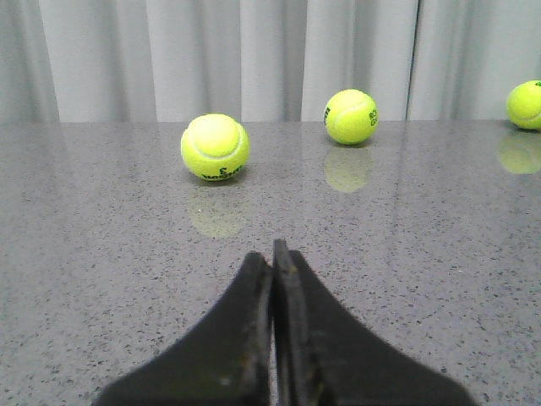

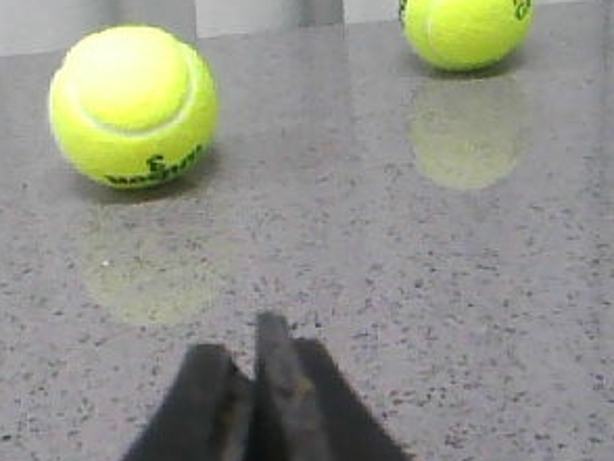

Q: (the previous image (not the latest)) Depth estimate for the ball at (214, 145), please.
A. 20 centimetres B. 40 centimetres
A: B.
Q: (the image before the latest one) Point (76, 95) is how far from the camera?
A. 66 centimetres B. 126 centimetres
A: A.
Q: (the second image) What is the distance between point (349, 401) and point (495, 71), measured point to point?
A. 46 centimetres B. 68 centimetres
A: A.
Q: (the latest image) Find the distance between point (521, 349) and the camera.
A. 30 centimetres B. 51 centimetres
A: A.
